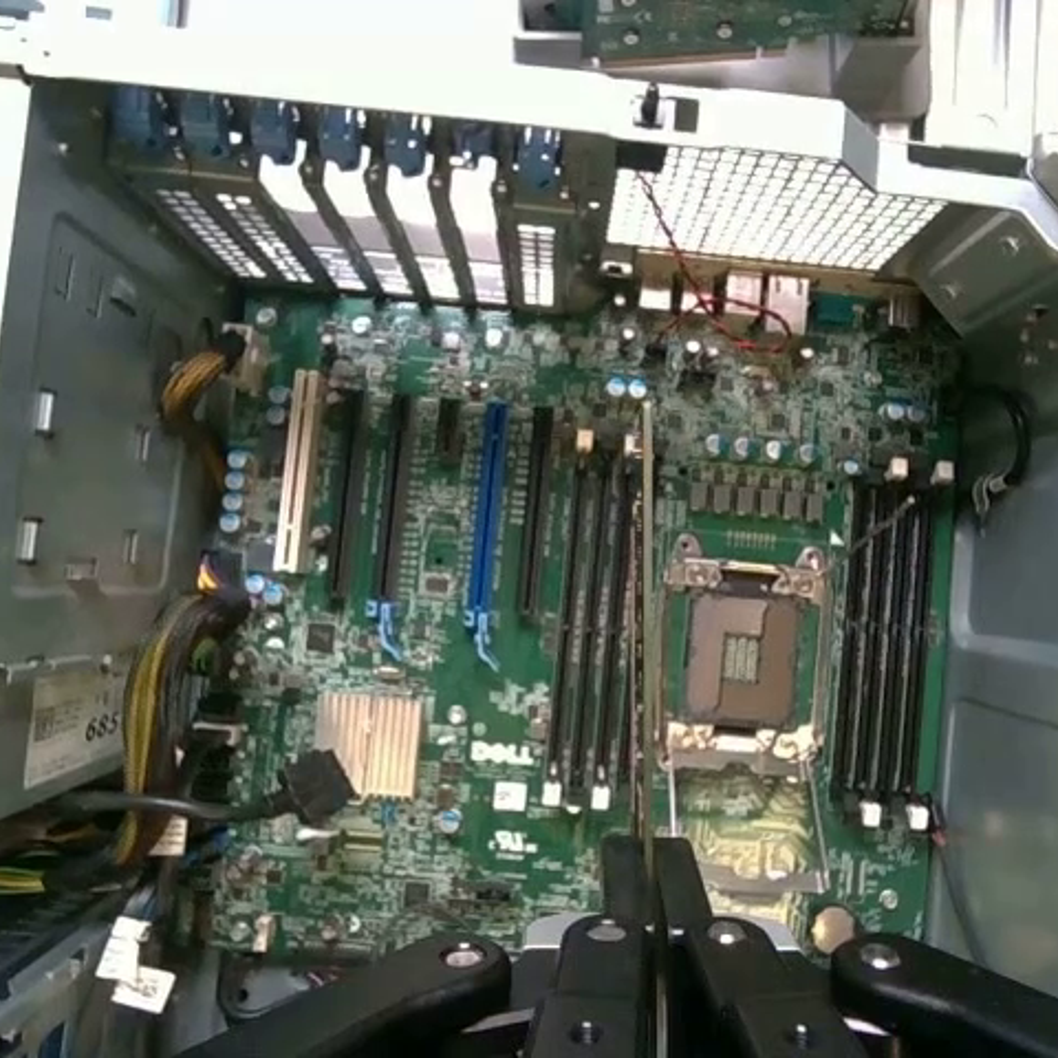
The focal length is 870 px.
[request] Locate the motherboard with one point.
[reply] 470,750
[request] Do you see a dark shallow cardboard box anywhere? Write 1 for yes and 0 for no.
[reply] 0
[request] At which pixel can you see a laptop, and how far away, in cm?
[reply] not in frame
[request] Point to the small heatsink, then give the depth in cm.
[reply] 371,737, 36.3 centimetres
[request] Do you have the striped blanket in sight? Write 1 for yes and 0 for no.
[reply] 0
